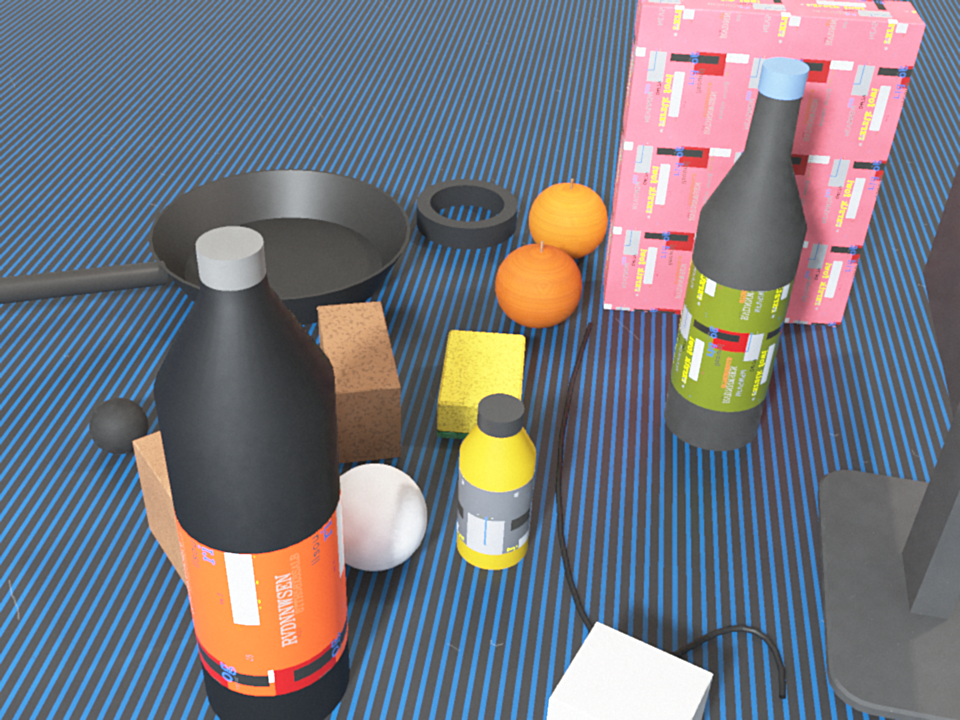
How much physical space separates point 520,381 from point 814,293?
30.6 cm

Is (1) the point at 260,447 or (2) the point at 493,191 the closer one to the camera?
(1) the point at 260,447

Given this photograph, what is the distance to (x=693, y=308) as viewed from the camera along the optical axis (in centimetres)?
81.9

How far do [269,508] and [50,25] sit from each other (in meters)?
1.23

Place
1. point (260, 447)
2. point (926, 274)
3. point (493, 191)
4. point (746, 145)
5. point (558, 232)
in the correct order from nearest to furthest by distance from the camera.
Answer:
point (260, 447) < point (746, 145) < point (926, 274) < point (558, 232) < point (493, 191)

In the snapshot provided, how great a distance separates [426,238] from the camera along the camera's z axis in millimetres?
1116

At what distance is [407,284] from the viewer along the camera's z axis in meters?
1.05

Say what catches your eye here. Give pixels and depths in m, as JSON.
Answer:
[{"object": "bottle", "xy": [256, 491], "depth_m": 0.534}, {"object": "box", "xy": [362, 381], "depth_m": 0.814}]

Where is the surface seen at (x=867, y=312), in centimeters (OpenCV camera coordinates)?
(36.3, -4.5, 103.9)

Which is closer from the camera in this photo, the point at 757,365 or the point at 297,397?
the point at 297,397

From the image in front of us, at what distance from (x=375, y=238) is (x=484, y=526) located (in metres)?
0.44

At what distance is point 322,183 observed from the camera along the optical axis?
1126mm

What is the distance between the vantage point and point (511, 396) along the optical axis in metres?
0.72

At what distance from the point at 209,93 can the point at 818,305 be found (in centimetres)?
79.4

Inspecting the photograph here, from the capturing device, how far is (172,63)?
1.45 meters

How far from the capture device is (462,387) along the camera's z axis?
866 millimetres

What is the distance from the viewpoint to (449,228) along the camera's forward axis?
1.09 metres

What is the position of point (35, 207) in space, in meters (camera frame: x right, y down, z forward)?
(-0.456, -0.156, 1.136)
